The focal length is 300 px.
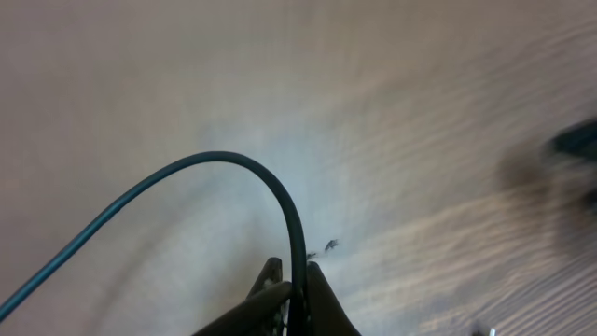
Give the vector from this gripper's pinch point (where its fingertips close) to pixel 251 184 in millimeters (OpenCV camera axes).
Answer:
(-35, -22, 133)

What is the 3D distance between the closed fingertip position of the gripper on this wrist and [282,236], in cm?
12.6

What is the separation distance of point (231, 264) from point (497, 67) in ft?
0.963

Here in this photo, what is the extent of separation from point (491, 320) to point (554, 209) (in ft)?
0.362

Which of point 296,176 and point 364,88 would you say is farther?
point 364,88

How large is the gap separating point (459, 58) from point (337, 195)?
17.9 cm

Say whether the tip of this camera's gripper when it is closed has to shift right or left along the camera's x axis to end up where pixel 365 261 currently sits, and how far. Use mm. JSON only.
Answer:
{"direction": "right", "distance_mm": 49}

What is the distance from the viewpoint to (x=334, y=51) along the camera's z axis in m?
0.267

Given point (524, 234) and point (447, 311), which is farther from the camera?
point (524, 234)

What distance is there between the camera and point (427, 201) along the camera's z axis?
0.241 meters

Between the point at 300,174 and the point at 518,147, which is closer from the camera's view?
the point at 300,174

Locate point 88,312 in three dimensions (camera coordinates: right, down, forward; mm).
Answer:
(-138, 93, 195)

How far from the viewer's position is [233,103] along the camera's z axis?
244 millimetres

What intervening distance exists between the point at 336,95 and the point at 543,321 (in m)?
0.236

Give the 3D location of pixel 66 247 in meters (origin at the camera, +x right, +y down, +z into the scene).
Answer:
(-0.156, 0.053, 0.201)

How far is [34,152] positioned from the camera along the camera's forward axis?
0.217 m

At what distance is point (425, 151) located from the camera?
0.252 m

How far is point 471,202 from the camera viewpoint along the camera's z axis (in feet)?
0.803

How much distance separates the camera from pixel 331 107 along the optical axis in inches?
9.93

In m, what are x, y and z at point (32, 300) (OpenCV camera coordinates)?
(-0.172, 0.084, 0.193)

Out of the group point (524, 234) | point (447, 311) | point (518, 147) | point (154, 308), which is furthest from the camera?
point (518, 147)

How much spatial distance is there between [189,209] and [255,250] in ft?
0.183

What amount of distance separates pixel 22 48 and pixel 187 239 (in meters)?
0.201

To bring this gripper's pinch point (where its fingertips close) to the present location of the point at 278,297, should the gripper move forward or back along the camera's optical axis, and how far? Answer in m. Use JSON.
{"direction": "back", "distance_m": 0.026}

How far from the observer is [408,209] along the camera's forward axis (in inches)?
9.33

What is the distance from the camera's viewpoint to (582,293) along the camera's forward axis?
23.5cm

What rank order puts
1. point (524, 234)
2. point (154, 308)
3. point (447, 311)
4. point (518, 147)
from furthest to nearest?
point (518, 147) > point (524, 234) > point (447, 311) > point (154, 308)
